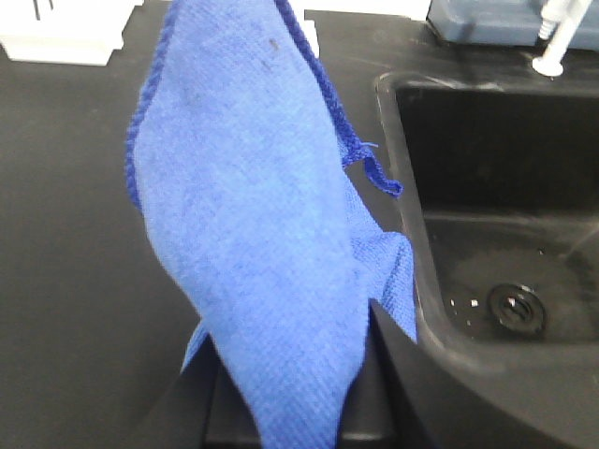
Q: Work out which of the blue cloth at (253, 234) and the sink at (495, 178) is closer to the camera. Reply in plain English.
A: Should be the blue cloth.
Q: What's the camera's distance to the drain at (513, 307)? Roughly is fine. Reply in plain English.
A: Around 75 centimetres.
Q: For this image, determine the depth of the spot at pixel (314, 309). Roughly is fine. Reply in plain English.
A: It's roughly 9 centimetres from the lens.
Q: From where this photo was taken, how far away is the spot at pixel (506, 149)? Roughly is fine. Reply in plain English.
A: I'd say 74 centimetres.
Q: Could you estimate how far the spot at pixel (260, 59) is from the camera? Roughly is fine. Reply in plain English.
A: The depth is 11 centimetres.
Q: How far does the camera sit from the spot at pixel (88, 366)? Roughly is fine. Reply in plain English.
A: It's 36 centimetres away.
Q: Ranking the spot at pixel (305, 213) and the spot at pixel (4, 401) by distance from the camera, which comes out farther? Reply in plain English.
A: My answer is the spot at pixel (4, 401).
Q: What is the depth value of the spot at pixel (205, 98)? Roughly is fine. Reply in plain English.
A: Approximately 10 centimetres.
